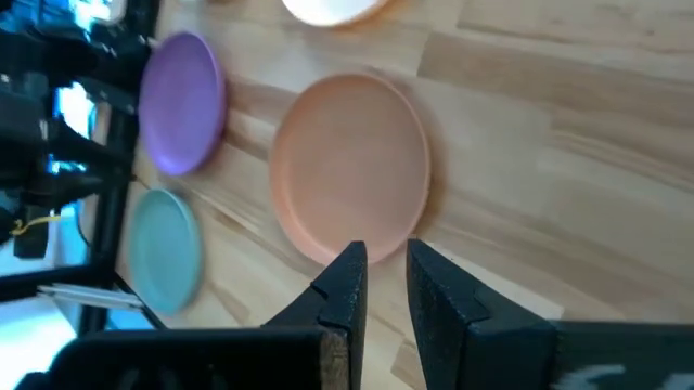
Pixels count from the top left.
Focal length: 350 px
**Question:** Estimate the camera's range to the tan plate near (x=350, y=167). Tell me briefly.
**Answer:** Close to 35.3 centimeters.

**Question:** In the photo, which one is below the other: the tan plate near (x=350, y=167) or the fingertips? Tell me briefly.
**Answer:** In the photo, the fingertips are below the tan plate near (x=350, y=167).

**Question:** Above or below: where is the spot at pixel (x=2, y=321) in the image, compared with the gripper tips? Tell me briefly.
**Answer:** In the image, the spot at pixel (x=2, y=321) is below the gripper tips.

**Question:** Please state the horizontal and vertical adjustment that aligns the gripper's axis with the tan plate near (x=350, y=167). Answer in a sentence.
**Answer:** The gripper should go 1.4 centimeters to the left and 4.2 centimeters down.

